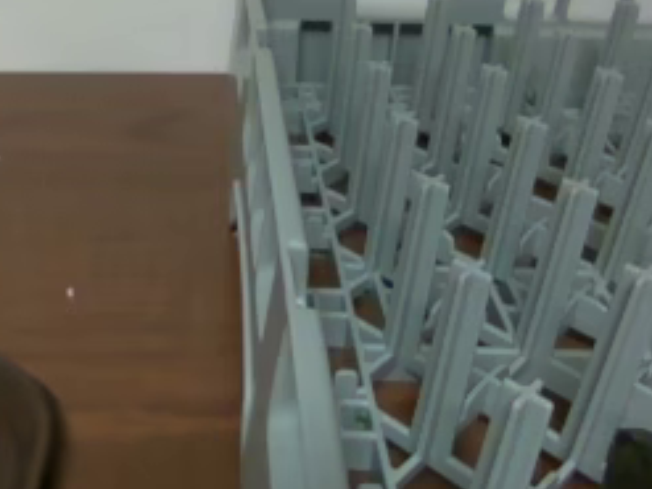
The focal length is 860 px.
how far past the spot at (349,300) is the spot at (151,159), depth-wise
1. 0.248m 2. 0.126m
2
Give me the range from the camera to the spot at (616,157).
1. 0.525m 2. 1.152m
1
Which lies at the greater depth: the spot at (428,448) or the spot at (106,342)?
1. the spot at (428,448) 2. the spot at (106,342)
2
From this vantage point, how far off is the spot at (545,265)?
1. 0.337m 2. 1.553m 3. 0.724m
1
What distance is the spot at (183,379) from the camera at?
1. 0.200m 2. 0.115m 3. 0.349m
3
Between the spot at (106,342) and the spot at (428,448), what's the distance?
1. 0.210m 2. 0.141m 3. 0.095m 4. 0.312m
2
